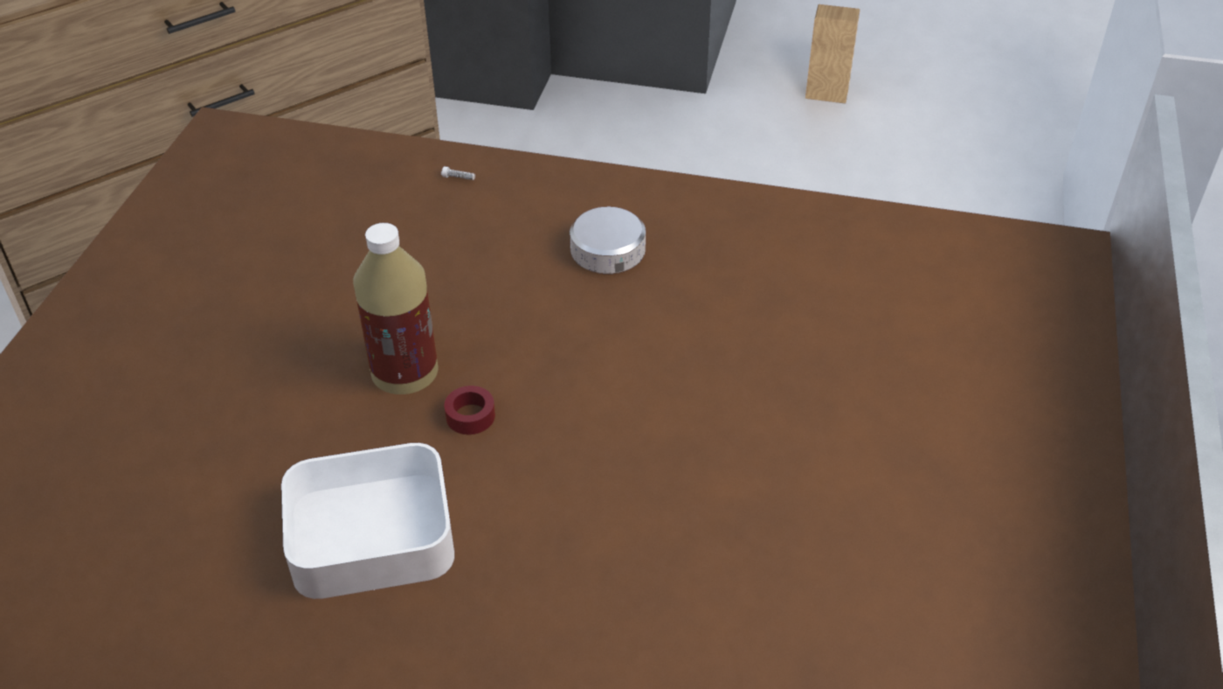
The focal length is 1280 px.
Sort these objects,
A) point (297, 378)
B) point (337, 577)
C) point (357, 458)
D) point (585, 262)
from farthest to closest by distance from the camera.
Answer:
point (585, 262) → point (297, 378) → point (357, 458) → point (337, 577)

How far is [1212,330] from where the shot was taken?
2694mm

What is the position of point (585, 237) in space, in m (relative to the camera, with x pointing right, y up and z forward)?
(-0.029, 0.119, 1.433)

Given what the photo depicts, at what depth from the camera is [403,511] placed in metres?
1.197

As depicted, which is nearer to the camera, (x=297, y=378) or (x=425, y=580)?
(x=425, y=580)

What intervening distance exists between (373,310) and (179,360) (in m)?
0.257

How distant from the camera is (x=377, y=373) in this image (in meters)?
1.299

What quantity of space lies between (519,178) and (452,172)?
0.269 ft

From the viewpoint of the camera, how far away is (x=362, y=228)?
1.501m

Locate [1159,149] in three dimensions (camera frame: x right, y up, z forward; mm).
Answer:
(559, 199, 1308)

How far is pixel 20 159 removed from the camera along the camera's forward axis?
215.2 cm

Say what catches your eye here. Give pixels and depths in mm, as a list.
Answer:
- tray (366,520): 1190 mm

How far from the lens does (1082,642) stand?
1097 millimetres

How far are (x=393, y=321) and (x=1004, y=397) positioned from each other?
0.617 metres

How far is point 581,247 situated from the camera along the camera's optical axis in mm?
1425

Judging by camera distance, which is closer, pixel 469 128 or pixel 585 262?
pixel 585 262

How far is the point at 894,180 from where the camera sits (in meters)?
3.071

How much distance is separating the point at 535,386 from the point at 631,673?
0.348m
